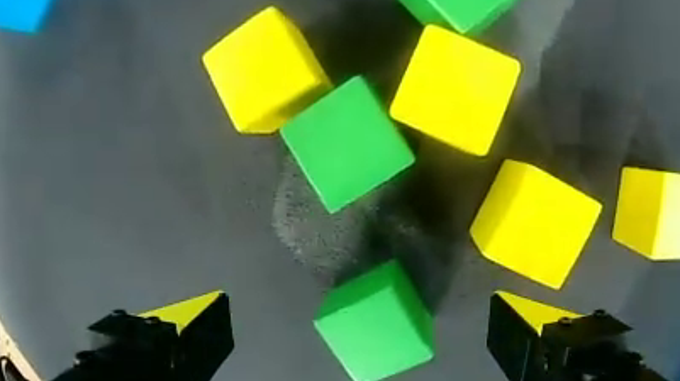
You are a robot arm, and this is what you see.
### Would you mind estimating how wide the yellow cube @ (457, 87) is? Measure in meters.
Probably around 0.028 m.

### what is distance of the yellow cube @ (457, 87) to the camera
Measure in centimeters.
It's roughly 9.2 cm from the lens.

